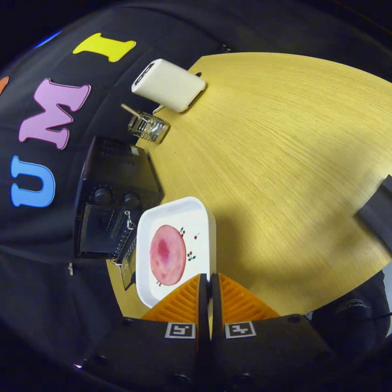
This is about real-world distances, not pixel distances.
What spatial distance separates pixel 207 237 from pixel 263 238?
0.100 meters

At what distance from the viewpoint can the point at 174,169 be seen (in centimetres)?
41.4

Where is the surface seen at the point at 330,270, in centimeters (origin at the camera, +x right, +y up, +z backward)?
(14.1, -9.0, -13.3)

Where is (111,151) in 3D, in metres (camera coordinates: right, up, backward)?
(-0.226, 0.137, -0.423)

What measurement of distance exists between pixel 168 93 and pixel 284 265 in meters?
0.458

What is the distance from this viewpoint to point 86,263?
91.4cm

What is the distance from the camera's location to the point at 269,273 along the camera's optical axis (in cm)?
18.9

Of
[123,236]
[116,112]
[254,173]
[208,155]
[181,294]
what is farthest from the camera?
[116,112]

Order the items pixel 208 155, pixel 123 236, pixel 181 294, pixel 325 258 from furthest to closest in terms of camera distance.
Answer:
1. pixel 123 236
2. pixel 208 155
3. pixel 325 258
4. pixel 181 294

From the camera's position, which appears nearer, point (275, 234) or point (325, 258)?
point (325, 258)

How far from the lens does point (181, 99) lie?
38.8cm

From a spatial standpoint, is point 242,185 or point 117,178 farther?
point 117,178

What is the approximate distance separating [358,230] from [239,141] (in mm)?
230

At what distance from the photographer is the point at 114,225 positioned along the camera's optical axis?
1.592 feet

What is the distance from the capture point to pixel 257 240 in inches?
8.45

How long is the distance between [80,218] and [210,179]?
1.012 feet

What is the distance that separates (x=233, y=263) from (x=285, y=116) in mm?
259

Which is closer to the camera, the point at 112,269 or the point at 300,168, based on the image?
the point at 300,168

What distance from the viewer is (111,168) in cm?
36.3

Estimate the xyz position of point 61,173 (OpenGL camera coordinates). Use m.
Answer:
(-0.697, 0.137, -0.718)

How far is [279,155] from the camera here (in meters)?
0.216

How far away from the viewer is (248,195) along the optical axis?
0.797 ft

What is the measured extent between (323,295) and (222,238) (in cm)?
17.5
